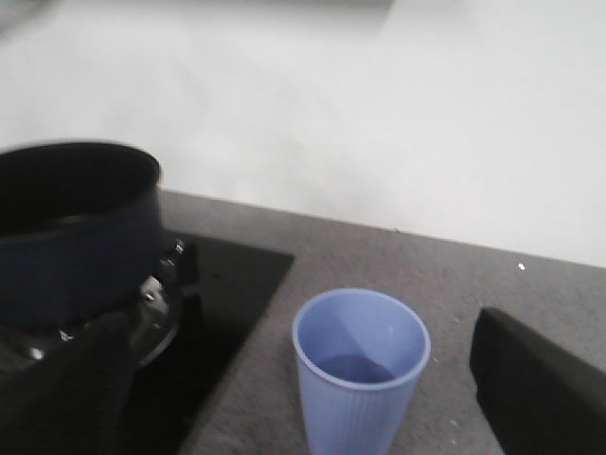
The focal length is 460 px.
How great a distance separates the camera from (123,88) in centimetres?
61.4

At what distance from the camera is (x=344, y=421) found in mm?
270

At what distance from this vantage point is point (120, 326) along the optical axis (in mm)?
109

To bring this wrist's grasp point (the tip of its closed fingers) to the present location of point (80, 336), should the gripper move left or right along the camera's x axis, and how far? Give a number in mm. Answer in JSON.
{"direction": "left", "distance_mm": 49}

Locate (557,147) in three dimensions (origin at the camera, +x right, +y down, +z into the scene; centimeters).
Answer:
(27.5, -7.7, 51.3)

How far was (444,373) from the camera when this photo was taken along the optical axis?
397 millimetres

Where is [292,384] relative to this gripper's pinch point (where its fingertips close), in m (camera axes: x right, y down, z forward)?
(-0.013, 0.105, 0.264)

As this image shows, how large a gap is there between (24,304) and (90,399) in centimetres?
26.7

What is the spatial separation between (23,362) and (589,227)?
23.25 inches

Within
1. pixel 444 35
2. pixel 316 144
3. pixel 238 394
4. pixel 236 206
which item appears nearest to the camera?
pixel 238 394

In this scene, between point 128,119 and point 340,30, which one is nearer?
point 340,30

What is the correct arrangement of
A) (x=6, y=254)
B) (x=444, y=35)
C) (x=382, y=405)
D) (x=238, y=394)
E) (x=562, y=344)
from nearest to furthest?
(x=382, y=405) < (x=6, y=254) < (x=238, y=394) < (x=562, y=344) < (x=444, y=35)

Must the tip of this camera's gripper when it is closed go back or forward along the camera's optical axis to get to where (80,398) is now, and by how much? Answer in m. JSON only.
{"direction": "back", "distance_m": 0.026}

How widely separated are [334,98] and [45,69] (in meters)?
0.399

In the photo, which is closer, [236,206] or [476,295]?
[476,295]

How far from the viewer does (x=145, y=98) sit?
61.1 cm

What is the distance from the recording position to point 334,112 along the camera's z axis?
1.814 ft

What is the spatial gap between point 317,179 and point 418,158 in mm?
131

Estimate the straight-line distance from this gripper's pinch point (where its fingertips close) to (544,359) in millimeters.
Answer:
53

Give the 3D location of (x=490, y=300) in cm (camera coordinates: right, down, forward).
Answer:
(19.1, 8.6, 48.3)

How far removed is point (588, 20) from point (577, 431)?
49.1 centimetres

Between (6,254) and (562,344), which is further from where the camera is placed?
(562,344)

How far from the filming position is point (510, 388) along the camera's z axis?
0.100 m

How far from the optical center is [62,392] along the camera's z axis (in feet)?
0.280

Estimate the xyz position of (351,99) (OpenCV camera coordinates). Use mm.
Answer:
(52, -138, 540)

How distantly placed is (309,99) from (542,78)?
25.0cm

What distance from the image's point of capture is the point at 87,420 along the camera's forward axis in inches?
3.70
